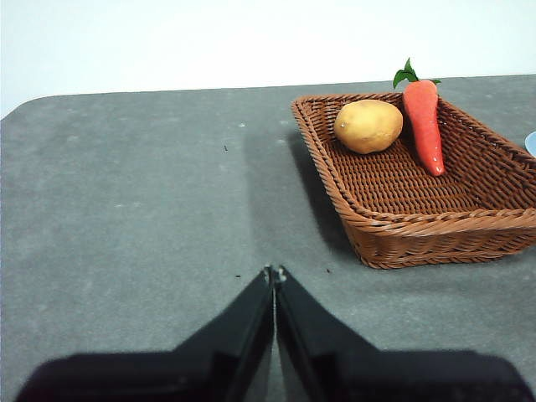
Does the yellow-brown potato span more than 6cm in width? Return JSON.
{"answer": true}

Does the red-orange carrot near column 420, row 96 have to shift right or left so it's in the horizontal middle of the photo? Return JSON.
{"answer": "left"}

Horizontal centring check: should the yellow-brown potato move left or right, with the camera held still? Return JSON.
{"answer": "left"}

